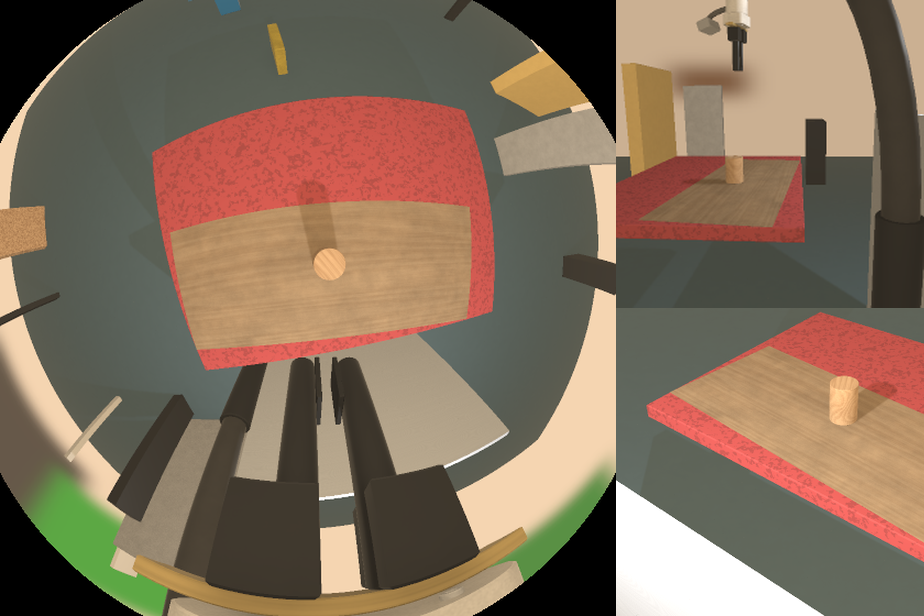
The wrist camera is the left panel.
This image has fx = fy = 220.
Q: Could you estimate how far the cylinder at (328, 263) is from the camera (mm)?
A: 341 mm
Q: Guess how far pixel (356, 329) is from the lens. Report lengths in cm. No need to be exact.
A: 46 cm
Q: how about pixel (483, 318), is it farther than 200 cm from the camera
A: No
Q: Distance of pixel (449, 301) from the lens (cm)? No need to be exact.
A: 44 cm
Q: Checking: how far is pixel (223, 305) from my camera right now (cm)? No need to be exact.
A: 44 cm
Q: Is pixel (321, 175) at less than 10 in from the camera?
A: No
